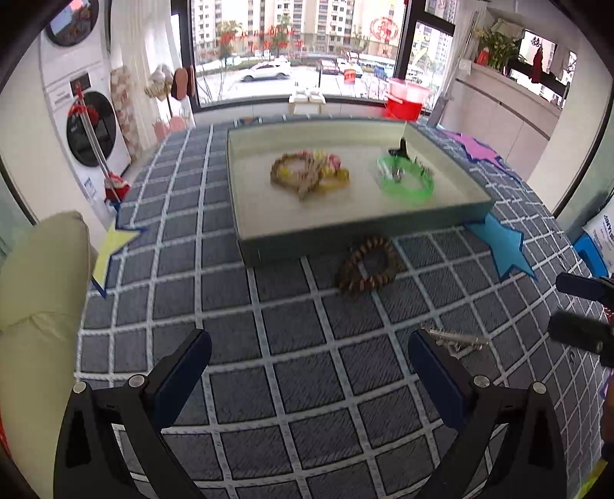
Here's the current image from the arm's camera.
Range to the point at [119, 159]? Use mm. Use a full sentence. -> The point at [119, 159] appears at a camera distance of 1104 millimetres.
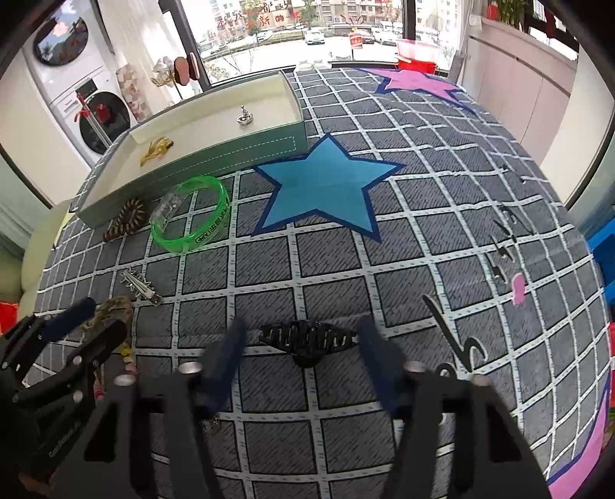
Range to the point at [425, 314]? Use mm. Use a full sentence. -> The point at [425, 314] appears at a camera distance of 122 millimetres.
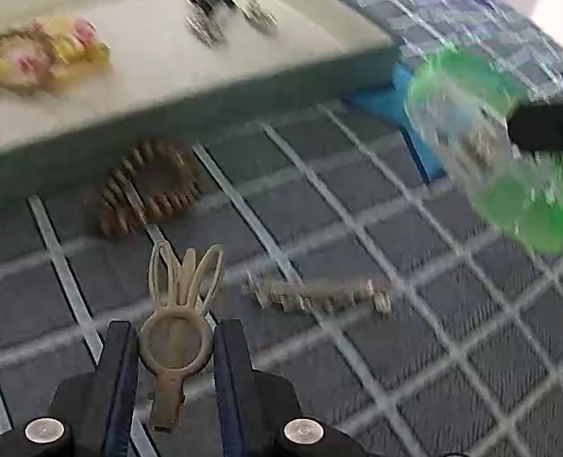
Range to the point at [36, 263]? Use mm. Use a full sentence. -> The point at [36, 263] appears at a camera distance of 189 millimetres.
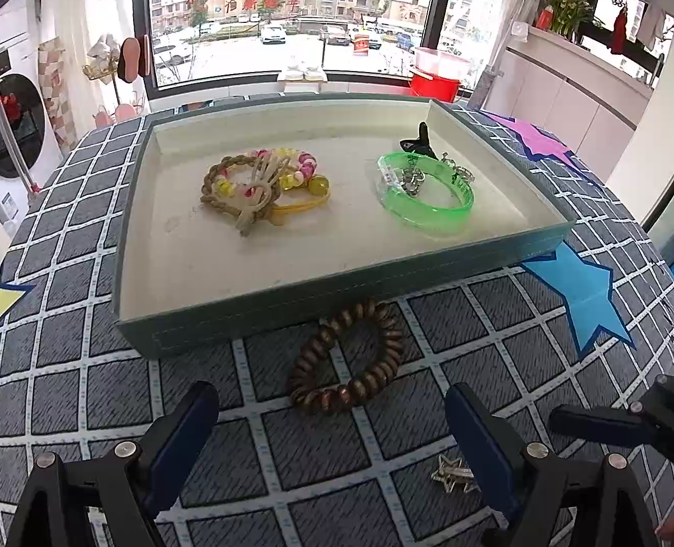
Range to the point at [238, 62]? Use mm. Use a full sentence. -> The point at [238, 62] appears at a camera distance of 1517 millimetres.
